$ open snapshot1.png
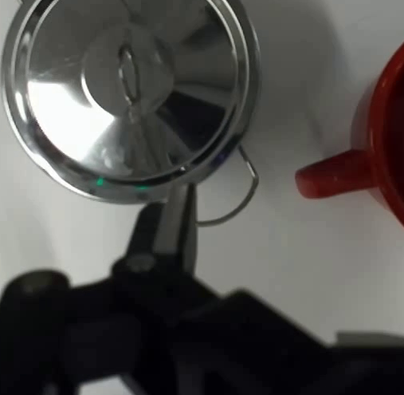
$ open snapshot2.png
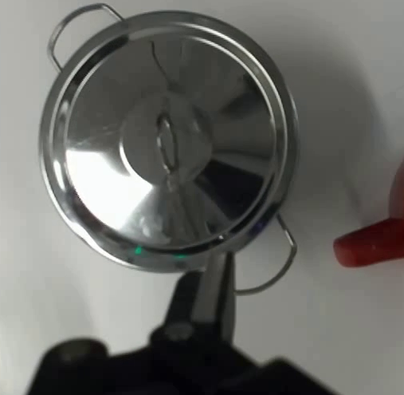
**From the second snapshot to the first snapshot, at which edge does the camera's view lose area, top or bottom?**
Top

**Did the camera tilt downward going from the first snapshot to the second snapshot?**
No

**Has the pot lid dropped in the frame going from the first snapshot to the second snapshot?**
Yes

